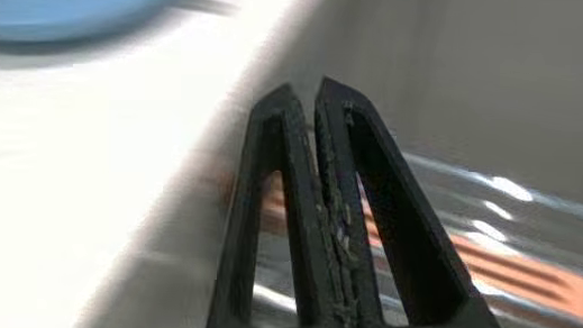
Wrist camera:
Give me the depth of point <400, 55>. about 77.6cm
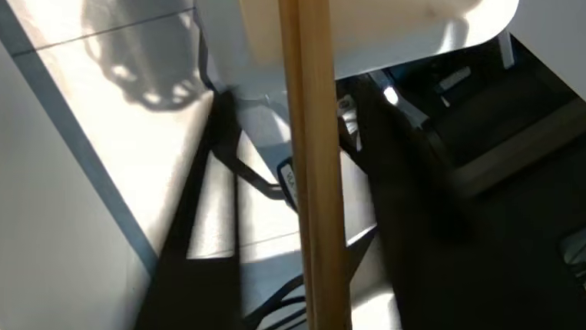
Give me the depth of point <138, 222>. about 103.5cm
